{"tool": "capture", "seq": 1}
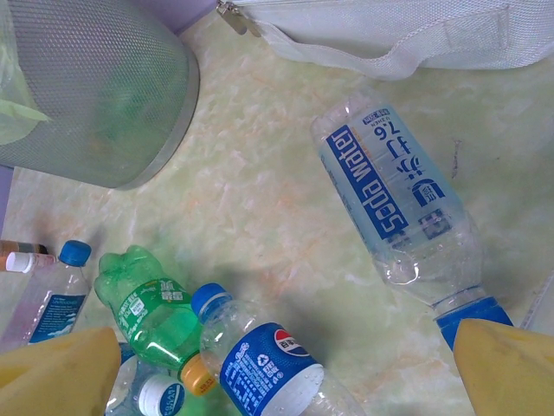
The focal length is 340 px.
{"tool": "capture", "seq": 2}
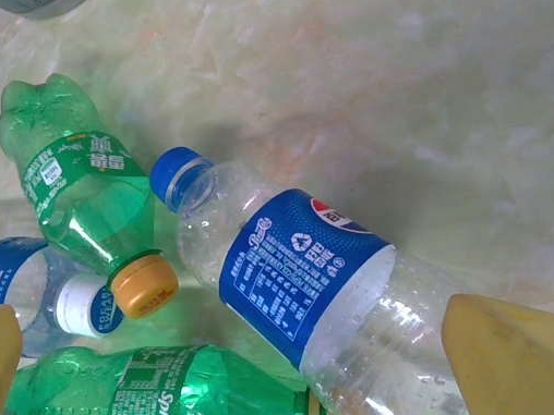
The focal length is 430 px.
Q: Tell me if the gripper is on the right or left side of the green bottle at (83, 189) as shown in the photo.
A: Right.
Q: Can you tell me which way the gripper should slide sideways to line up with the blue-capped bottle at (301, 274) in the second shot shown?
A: Right.
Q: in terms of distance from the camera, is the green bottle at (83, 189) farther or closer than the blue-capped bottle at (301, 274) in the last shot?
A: Farther.
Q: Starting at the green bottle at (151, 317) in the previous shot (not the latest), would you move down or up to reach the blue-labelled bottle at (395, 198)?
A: Up.
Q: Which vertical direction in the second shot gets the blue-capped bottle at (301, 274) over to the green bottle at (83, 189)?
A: Up.
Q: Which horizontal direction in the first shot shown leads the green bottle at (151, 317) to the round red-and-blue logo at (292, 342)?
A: Right.
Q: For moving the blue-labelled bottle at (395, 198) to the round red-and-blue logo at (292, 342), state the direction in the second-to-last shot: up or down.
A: Down.
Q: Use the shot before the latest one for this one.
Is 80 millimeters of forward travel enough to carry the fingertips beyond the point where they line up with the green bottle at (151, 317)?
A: No.
